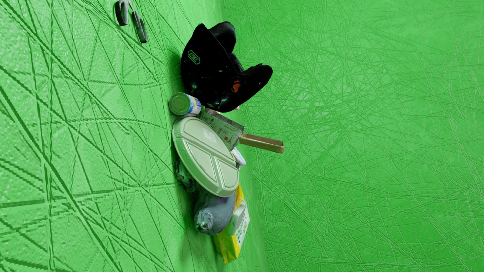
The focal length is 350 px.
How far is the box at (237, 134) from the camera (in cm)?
104.9
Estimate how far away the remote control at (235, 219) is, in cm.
95.7
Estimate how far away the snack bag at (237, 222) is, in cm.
108.9
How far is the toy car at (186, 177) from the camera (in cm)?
80.1
